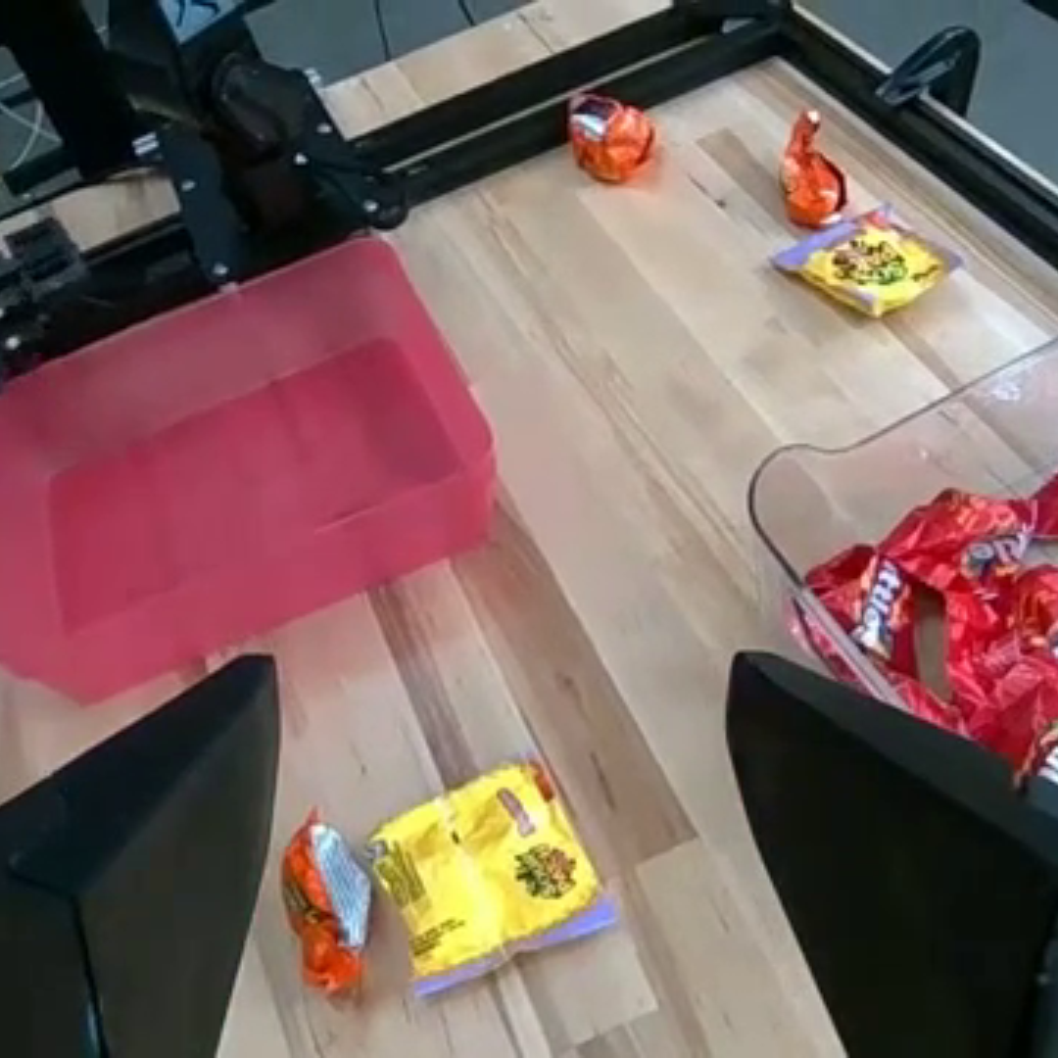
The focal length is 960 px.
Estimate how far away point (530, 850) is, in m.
0.385
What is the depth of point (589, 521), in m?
0.480
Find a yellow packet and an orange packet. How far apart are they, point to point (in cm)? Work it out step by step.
Yellow packet: pixel (495, 865), depth ≈ 38.2 cm
Orange packet: pixel (324, 903), depth ≈ 37.5 cm
Difference across the image ≈ 6.9 cm
Depth difference = 38.2 - 37.5 = 0.7 cm
Straight-line distance = sqrt(difference across the image^2 + depth difference^2) = sqrt(6.9^2 + 0.7^2) = 6.9 cm
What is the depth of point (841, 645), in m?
0.320
